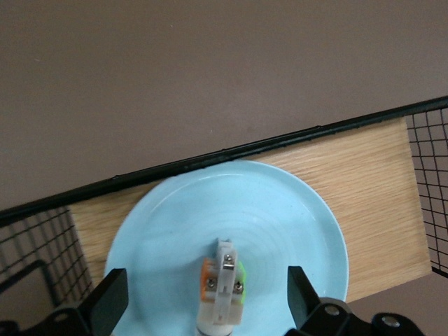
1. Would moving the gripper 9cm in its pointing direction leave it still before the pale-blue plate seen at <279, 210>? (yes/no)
No.
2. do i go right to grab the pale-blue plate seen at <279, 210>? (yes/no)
Yes.
